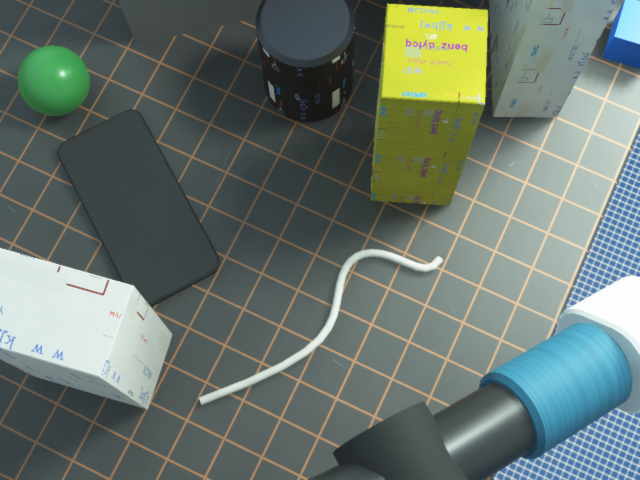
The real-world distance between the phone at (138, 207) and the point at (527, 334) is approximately 32.5 centimeters.
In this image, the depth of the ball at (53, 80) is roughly 79.8 centimeters.
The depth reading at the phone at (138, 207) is 81.5 centimeters.
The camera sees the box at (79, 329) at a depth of 63.1 centimeters.
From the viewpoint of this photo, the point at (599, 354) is 55.7 centimeters away.
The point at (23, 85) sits 80.5 centimeters from the camera.
